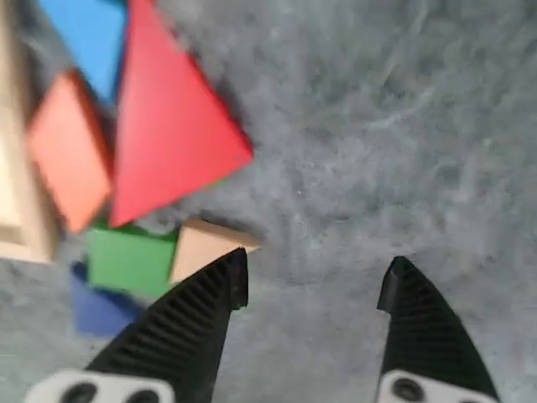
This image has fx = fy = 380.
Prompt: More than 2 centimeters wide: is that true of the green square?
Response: Yes.

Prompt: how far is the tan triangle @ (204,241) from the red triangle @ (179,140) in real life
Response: 4.8 centimeters.

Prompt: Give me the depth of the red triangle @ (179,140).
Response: 14.3 centimeters.

